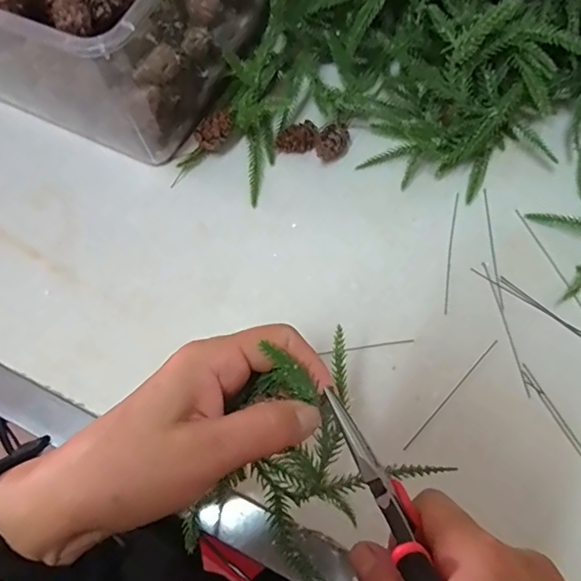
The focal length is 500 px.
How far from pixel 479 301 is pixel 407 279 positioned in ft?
0.174

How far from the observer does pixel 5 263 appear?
38.3 cm

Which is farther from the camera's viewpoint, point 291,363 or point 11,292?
point 11,292

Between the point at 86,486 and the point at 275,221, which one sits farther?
the point at 275,221

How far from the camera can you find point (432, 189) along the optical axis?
15.40 inches

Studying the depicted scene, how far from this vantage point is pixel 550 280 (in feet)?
1.185

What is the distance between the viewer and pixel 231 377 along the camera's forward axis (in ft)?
0.722

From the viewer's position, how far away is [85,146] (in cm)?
40.7

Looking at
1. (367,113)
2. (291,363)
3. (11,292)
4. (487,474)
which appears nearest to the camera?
(291,363)

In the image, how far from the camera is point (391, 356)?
0.346 meters

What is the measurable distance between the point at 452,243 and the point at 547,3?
0.178 m

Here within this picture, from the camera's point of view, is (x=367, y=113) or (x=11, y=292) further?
(x=367, y=113)

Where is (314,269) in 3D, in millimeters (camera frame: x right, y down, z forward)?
(18, -16, 375)

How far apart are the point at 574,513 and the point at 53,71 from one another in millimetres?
439

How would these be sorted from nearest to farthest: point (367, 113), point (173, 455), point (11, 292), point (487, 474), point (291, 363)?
1. point (173, 455)
2. point (291, 363)
3. point (487, 474)
4. point (11, 292)
5. point (367, 113)

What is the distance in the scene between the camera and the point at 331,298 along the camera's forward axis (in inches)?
14.34

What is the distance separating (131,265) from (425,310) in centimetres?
22.1

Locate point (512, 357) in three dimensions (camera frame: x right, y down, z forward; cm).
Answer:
(15.3, 4.6, 34.3)

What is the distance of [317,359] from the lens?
0.239m

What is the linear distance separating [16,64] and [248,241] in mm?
206

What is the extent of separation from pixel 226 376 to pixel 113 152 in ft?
0.885

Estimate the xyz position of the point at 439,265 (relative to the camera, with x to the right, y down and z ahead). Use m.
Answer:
(0.110, -0.018, 0.368)

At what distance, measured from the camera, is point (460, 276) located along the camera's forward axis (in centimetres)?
36.3
